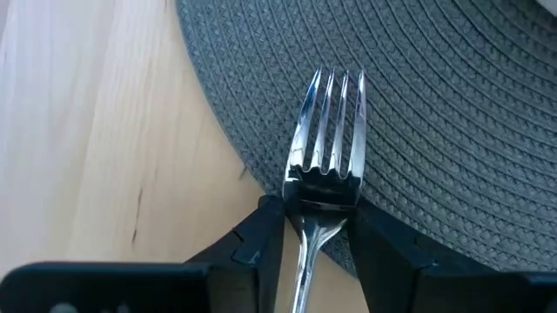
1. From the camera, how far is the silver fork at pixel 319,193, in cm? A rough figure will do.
9 cm from the camera.
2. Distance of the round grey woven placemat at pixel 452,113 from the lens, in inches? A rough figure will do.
Its depth is about 4 in.
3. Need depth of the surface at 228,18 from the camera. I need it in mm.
Roughly 101 mm.
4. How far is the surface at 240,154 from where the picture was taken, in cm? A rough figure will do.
10 cm or so.
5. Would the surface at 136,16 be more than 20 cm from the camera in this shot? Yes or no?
No.
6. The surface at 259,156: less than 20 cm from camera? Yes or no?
Yes.
